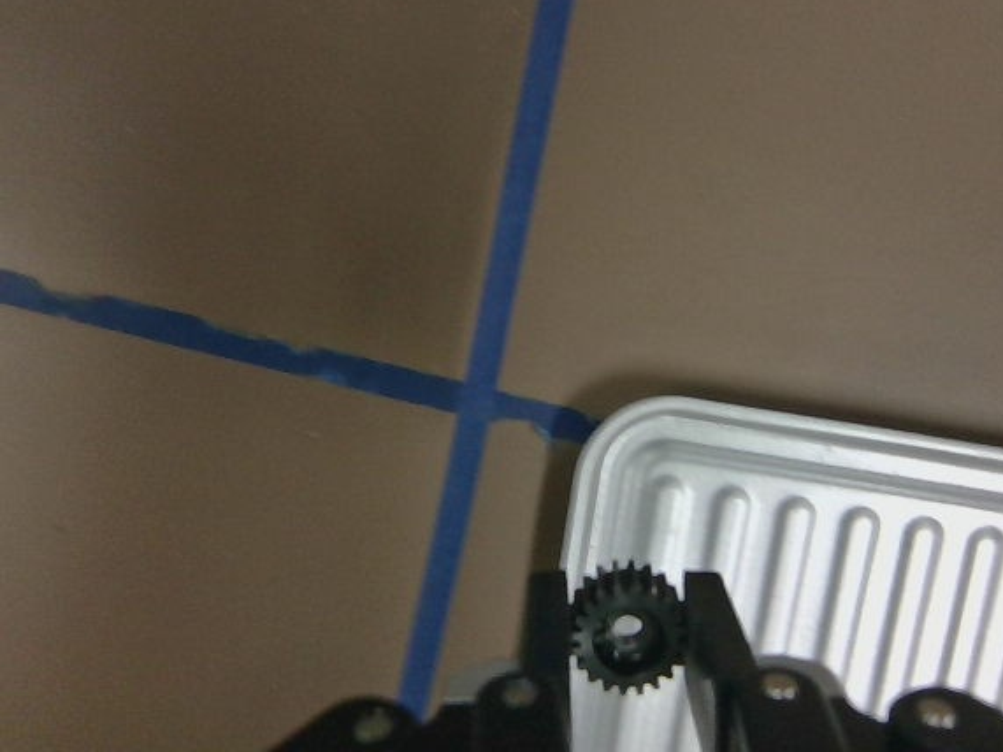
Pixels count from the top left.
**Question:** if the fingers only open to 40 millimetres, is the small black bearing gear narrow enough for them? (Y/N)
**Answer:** Y

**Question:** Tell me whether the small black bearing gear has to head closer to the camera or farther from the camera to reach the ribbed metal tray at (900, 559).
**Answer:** Farther

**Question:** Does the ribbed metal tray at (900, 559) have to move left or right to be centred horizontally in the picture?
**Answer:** Left

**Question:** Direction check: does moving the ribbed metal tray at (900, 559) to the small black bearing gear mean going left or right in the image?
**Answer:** Left

